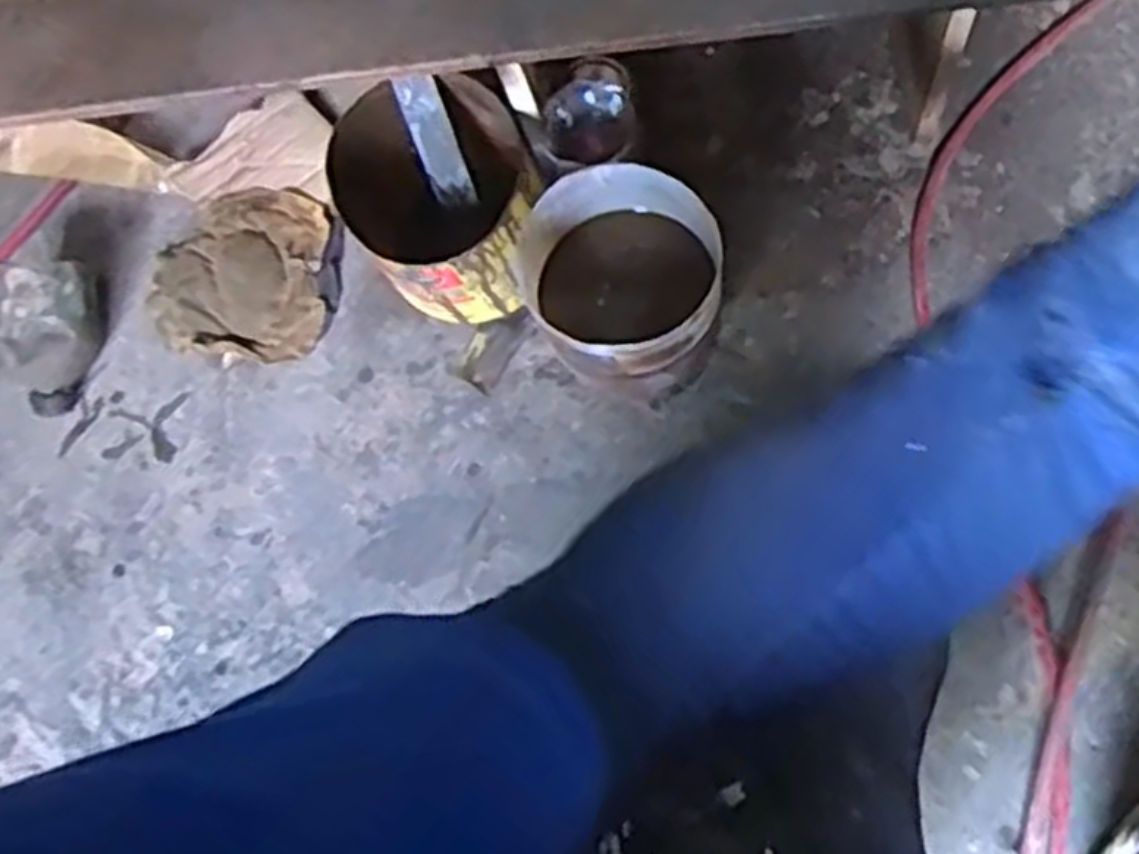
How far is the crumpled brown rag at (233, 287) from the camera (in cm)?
94.3
